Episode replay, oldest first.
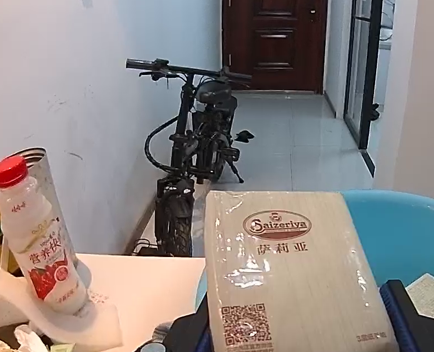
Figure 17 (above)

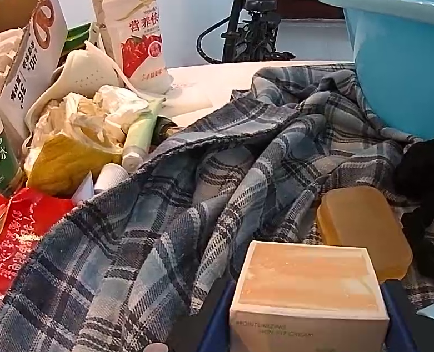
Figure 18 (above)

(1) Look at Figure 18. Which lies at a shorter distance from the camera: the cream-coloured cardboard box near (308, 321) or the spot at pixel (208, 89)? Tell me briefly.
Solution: It looks like the cream-coloured cardboard box near (308, 321) is nearer.
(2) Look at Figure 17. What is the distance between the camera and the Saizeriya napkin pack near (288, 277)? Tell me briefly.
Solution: The camera is 0.3 feet from the Saizeriya napkin pack near (288, 277).
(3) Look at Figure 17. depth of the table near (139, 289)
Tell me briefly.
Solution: Depth: 1.3 feet.
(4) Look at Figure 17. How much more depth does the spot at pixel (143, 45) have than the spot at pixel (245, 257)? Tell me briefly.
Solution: The spot at pixel (143, 45) is farther by 5.2 feet.
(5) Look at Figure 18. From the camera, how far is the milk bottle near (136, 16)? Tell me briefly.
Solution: The milk bottle near (136, 16) sits about 1.1 feet away.
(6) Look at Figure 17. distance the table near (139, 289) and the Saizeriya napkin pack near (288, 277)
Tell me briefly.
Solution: Around 1.1 feet.
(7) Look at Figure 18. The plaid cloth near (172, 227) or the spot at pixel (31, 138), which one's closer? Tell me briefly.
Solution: The nearer one is the plaid cloth near (172, 227).
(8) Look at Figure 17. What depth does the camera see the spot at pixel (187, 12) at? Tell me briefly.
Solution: Roughly 7.8 feet.
